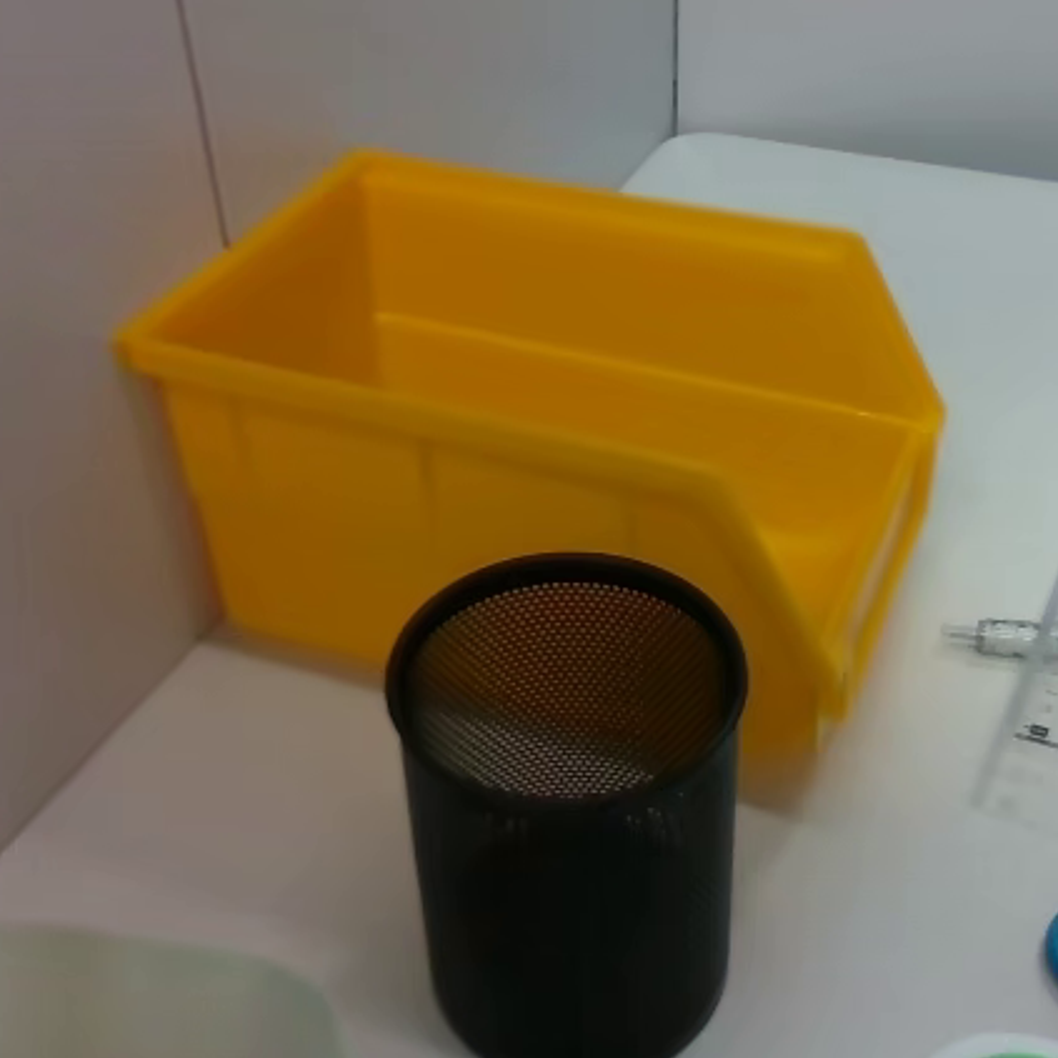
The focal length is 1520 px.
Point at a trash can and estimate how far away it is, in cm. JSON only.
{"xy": [569, 691], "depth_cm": 40.5}
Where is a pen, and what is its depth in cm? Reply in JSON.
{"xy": [996, 636], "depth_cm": 49.9}
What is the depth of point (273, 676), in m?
0.497
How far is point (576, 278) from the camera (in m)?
0.519
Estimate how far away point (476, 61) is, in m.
0.610
